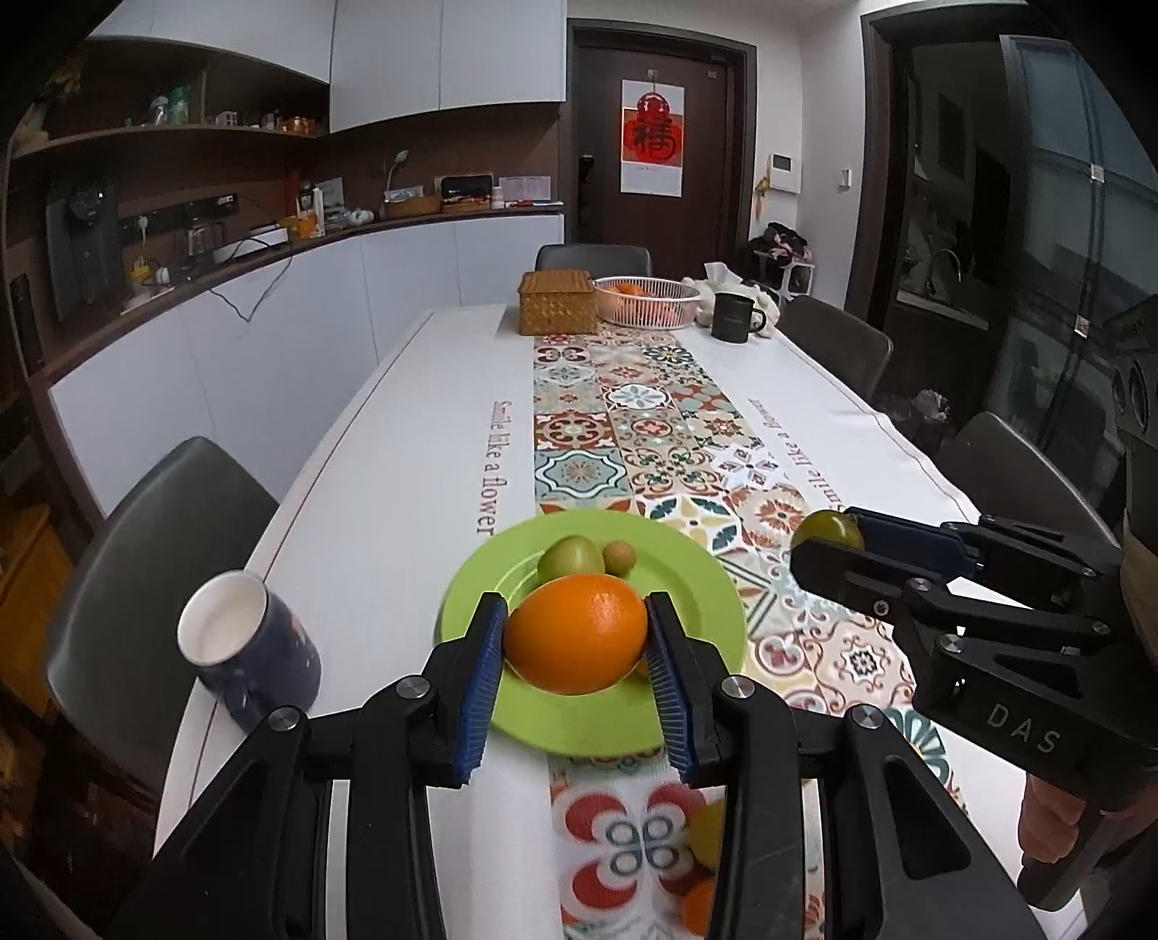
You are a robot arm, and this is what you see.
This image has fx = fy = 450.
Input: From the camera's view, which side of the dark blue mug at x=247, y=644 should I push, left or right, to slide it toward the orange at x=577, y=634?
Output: left
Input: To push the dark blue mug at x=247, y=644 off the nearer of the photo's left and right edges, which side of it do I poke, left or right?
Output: right
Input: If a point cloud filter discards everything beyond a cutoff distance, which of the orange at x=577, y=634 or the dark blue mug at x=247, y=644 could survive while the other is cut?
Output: the orange
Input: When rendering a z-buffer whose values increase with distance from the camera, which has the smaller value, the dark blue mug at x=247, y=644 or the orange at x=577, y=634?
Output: the orange
